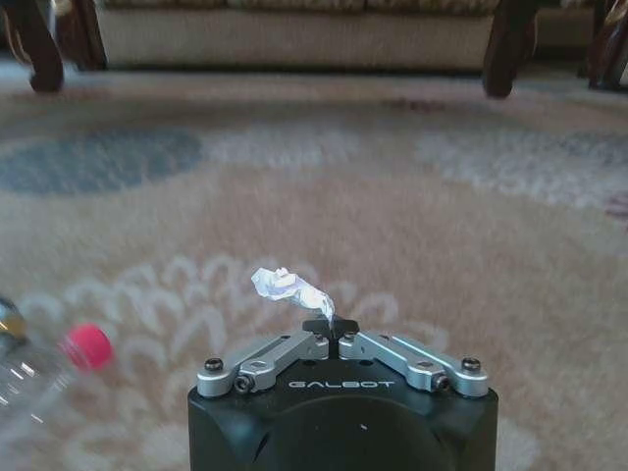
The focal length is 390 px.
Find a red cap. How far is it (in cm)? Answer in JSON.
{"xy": [85, 345], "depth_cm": 25.7}
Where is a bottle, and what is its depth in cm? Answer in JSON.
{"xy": [35, 372], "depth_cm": 28.5}
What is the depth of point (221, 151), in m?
0.748
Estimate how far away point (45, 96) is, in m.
1.204
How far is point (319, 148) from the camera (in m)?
0.769
